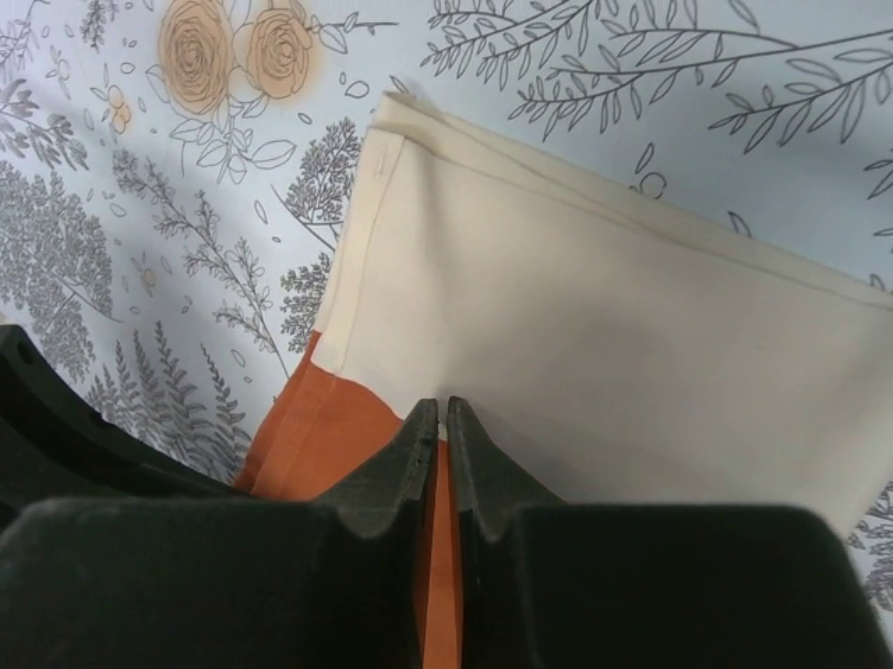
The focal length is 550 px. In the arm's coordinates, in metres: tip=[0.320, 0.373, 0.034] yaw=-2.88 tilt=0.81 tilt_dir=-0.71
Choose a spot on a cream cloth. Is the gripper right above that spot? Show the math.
Cream cloth: pixel (649, 354)
Where the gripper would land: (471, 394)
Error right in the image ~ 0.050 m
Error up in the image ~ 0.019 m
Image right, in the arm's axes = (cos(yaw), sin(yaw)) = (cos(-2.88), sin(-2.88)) = (-0.966, -0.259)
Image up, in the arm's axes = (-sin(yaw), cos(yaw)) = (0.259, -0.966)
Move = error right * image right + error up * image up = 0.050 * (-0.966, -0.259) + 0.019 * (0.259, -0.966) = (-0.043, -0.031) m
New position = tip + move = (0.320, 0.373) + (-0.043, -0.031) = (0.277, 0.342) m
Length of the move = sqrt((-0.043)**2 + (-0.031)**2) = 0.053 m
Lined up (within 0.02 m)? 0.053 >= 0.02, so no
